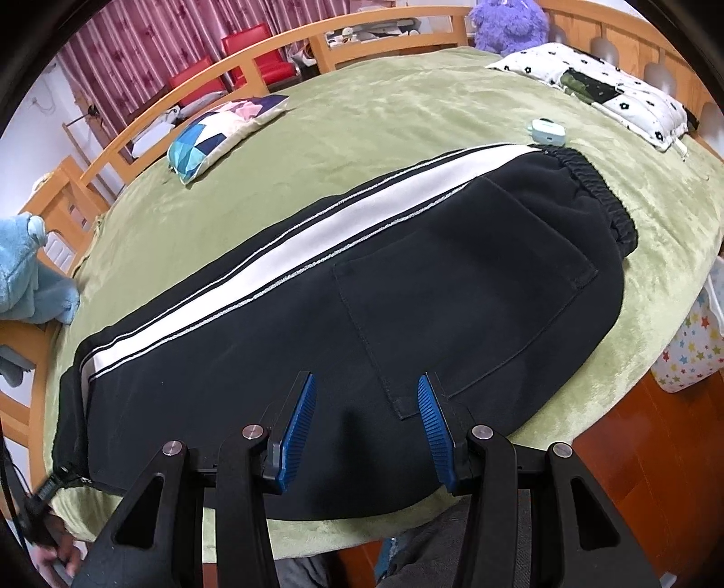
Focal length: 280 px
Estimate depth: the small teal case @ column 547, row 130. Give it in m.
0.303

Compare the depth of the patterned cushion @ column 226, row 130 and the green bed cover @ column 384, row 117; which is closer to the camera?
green bed cover

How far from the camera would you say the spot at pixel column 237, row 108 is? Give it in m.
0.536

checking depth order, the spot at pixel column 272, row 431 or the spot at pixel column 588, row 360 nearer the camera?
spot at pixel column 272, row 431

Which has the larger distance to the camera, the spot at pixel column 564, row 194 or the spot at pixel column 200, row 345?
spot at pixel column 200, row 345

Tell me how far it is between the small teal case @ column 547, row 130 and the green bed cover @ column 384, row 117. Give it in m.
0.305

